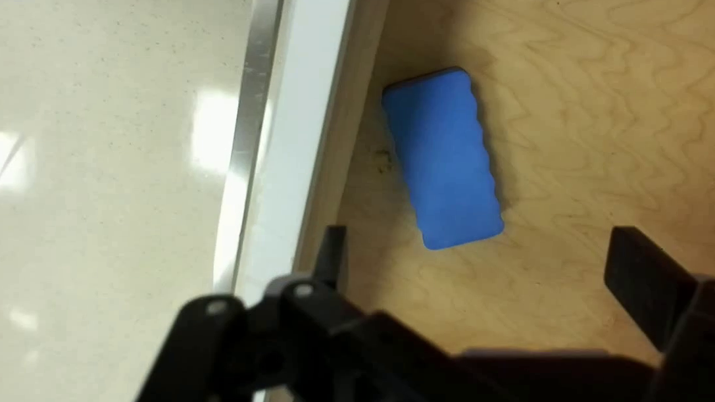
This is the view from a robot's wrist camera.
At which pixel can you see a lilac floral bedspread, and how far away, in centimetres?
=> There isn't a lilac floral bedspread in this view.
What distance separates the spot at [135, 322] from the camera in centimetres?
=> 38.6 cm
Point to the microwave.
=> I don't see any microwave in this image.
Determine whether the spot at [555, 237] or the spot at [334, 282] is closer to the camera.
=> The spot at [334, 282]
